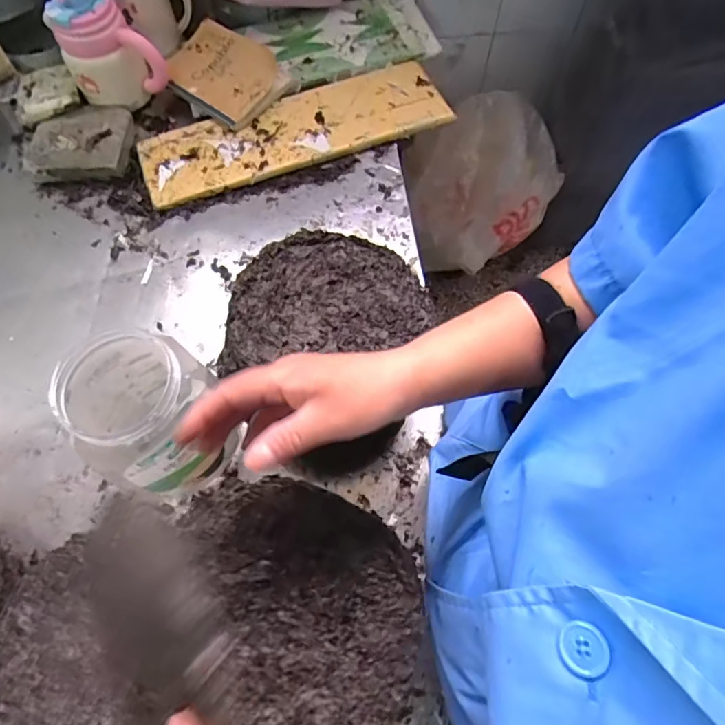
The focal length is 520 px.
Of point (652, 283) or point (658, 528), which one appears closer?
point (658, 528)

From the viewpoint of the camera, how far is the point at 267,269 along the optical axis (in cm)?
54.0

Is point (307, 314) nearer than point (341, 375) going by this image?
No

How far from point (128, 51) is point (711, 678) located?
0.975 metres

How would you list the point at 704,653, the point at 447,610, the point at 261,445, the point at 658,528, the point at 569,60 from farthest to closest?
the point at 569,60 → the point at 447,610 → the point at 261,445 → the point at 658,528 → the point at 704,653

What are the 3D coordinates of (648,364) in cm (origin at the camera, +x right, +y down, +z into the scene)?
(13.2, 0.1, 24.6)

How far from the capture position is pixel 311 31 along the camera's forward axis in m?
0.897

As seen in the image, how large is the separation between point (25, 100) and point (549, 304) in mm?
905

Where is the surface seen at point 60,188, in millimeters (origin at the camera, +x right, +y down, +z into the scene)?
(-468, -270, 796)

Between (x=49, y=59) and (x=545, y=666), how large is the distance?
3.663 ft

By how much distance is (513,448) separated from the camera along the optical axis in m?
0.286

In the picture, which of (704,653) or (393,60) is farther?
(393,60)

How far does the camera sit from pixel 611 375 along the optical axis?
258 millimetres

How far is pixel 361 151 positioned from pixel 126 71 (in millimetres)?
395

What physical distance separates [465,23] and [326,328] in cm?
94.1

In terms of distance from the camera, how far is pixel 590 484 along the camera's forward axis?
227 millimetres

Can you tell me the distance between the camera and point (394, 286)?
55.2 centimetres

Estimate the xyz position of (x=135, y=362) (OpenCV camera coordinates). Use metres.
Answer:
(-0.242, -0.001, 0.553)

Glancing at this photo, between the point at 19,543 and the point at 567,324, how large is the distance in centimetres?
63.9

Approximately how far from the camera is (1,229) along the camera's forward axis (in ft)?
2.550

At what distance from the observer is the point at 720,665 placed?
17.2cm

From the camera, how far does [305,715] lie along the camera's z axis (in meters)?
0.361

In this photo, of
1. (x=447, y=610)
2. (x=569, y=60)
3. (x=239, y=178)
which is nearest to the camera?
(x=447, y=610)
